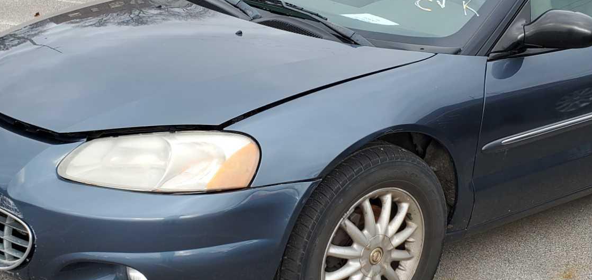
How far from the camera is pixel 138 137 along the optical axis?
8.57 feet

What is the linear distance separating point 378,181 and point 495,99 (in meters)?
0.64

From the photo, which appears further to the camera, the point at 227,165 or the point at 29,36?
the point at 29,36

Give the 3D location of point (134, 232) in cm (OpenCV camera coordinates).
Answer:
(-46, 26, 249)

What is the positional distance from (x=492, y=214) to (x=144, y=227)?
1508mm

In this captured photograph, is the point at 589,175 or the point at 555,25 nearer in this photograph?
the point at 555,25

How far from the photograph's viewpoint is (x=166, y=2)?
149 inches

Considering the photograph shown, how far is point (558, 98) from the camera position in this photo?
337 centimetres

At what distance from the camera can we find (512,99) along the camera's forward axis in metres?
3.21

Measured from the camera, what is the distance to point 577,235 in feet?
13.3

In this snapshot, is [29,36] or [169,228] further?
[29,36]

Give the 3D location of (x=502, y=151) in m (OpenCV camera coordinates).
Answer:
(0.78, 0.04, 3.26)

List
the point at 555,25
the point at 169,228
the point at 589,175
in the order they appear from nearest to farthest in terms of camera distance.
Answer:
the point at 169,228, the point at 555,25, the point at 589,175

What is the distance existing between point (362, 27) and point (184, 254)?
1.25 meters

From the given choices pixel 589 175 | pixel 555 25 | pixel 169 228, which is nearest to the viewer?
pixel 169 228

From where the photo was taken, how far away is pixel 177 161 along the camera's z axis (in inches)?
101

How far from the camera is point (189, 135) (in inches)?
103

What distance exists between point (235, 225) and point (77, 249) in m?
0.46

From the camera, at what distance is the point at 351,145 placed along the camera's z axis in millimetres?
2738

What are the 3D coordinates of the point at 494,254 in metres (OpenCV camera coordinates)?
(0.87, 0.50, 3.80)

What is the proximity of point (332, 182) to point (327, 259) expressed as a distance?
1.01ft

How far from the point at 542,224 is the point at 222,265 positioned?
2.10 m

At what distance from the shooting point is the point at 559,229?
4107 mm
